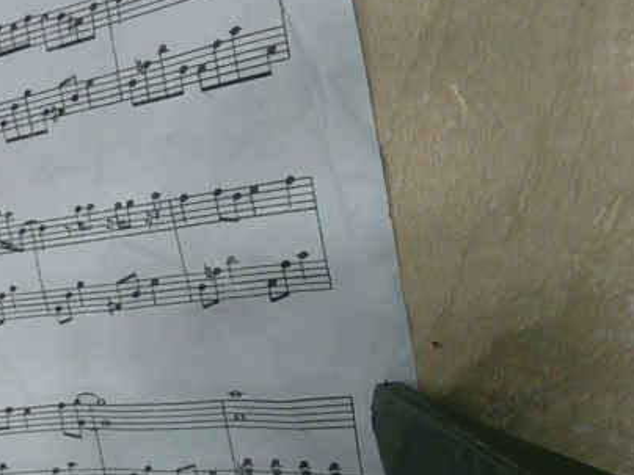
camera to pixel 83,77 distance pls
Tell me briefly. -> Close to 0.161m.
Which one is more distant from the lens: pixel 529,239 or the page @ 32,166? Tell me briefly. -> Looks like the page @ 32,166.
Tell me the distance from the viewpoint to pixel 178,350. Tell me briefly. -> Somewhere near 0.167m.
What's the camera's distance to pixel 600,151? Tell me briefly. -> It's roughly 0.139m from the lens.
